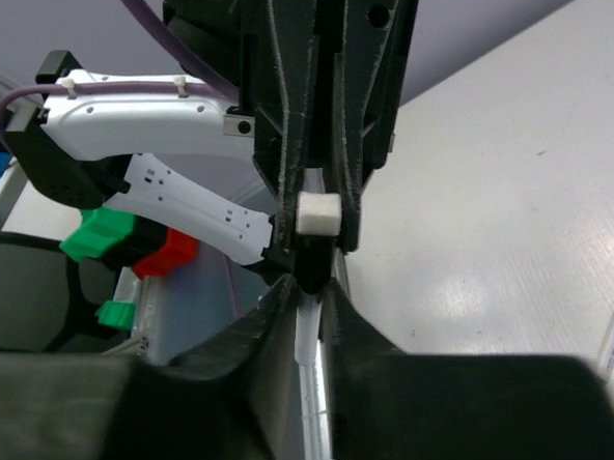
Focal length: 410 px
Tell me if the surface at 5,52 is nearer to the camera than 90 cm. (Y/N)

Y.

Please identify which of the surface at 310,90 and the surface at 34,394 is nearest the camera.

The surface at 34,394.

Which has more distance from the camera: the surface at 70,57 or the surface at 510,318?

The surface at 510,318.

